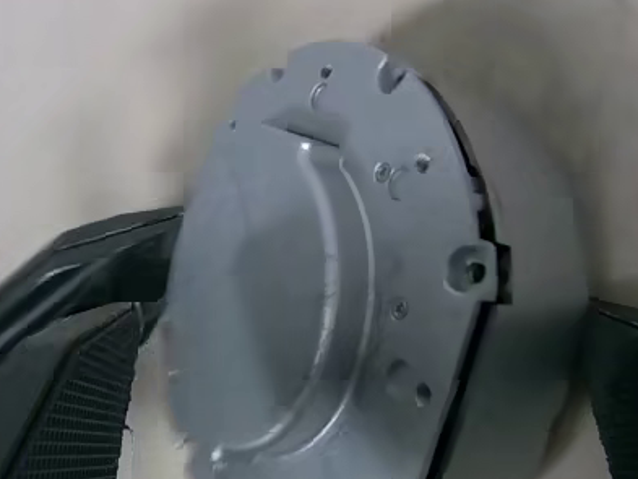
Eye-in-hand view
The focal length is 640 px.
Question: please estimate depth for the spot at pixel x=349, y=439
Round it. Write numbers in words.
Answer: nine centimetres

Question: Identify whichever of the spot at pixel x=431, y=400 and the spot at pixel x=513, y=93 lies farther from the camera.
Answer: the spot at pixel x=513, y=93

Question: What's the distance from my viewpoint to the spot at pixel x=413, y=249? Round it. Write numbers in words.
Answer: nine centimetres

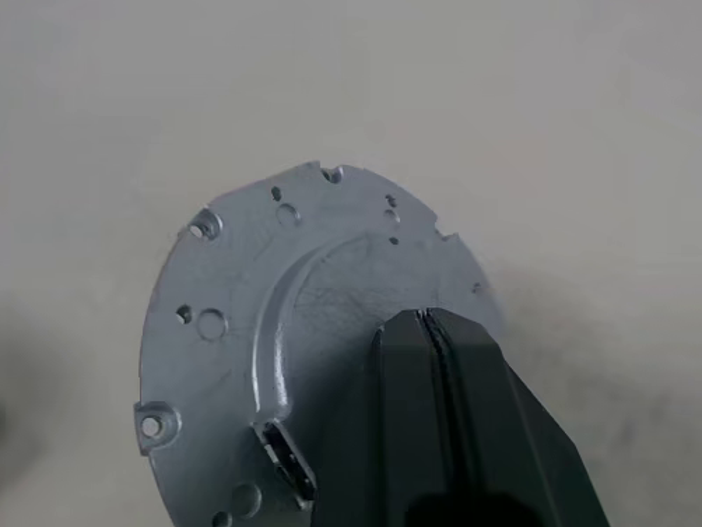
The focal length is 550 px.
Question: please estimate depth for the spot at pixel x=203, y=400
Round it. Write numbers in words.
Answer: nine centimetres

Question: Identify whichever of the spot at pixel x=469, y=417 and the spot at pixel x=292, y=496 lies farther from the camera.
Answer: the spot at pixel x=292, y=496

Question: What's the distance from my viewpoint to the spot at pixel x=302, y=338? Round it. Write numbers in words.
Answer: ten centimetres

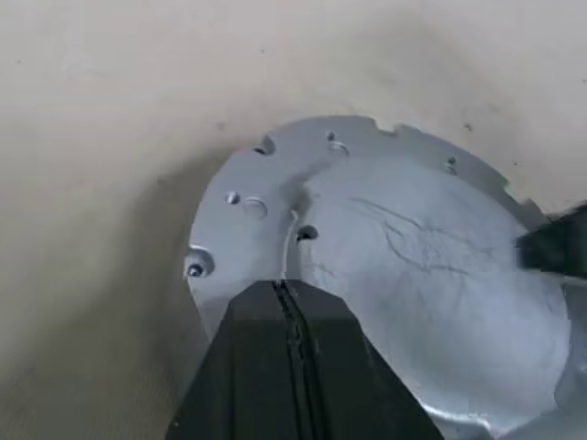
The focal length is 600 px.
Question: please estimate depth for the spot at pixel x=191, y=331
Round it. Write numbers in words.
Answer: eleven centimetres

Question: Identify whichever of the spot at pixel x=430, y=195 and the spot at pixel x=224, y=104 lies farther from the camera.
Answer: the spot at pixel x=224, y=104

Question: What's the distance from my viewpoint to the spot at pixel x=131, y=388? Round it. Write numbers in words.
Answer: twelve centimetres

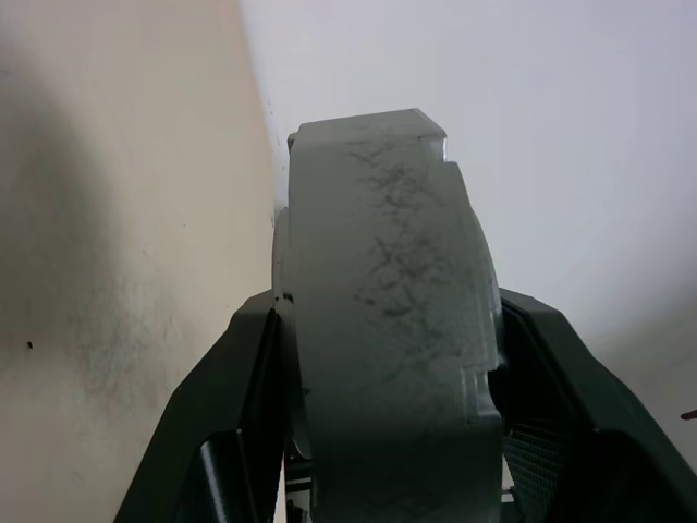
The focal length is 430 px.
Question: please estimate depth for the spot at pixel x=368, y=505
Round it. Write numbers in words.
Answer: seven centimetres

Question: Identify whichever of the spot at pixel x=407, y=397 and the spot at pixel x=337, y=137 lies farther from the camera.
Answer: the spot at pixel x=337, y=137

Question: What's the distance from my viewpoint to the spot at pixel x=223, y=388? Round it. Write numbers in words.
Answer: six centimetres

